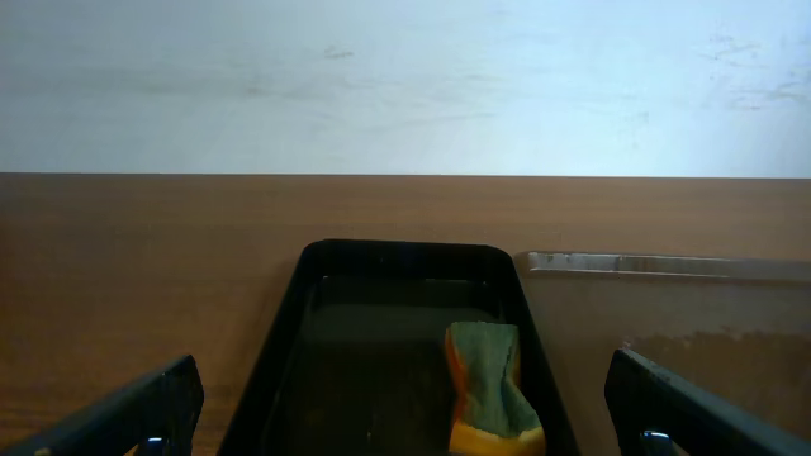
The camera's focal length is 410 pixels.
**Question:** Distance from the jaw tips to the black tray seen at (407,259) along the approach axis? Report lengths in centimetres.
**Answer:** That'd be 26.9 centimetres.

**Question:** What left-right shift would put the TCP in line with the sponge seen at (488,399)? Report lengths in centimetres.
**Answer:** Close to 5.1 centimetres right.

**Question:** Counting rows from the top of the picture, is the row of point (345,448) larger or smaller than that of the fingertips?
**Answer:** The row number is larger for point (345,448).

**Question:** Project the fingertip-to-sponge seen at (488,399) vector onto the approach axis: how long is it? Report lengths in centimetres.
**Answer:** 11.1 centimetres ahead.

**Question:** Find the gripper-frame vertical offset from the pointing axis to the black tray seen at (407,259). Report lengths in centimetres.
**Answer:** It's 12.6 centimetres down.

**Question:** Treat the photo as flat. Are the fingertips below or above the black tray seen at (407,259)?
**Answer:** In the photo, the fingertips are below the black tray seen at (407,259).

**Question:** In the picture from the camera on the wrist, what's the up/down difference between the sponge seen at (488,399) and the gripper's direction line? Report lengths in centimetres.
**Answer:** The sponge seen at (488,399) is 13.4 centimetres down.

